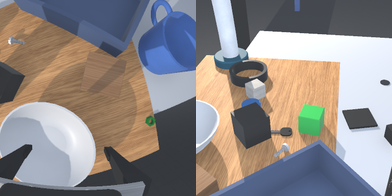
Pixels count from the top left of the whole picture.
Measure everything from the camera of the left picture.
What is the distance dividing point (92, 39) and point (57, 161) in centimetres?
21.7

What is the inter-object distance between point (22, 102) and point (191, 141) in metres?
0.772

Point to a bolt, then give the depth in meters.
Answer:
[14, 40], 0.205 meters

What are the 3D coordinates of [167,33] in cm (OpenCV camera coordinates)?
(13.8, -11.7, 23.8)

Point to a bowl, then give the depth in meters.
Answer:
(51, 142), 0.235 meters

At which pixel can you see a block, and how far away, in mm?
(103,75), 187 mm

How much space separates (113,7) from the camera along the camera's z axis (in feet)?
0.751

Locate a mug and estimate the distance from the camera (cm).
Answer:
(178, 41), 23.1 cm

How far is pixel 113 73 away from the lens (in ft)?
0.620

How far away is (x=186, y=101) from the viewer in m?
1.257

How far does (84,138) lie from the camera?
0.725 ft

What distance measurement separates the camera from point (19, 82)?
214 millimetres

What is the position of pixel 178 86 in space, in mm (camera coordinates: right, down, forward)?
(162, -19, 262)

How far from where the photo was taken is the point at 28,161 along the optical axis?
0.223 metres

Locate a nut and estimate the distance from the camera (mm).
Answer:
(151, 122), 255 mm

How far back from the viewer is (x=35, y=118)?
22.1cm

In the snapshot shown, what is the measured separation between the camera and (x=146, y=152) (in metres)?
0.265
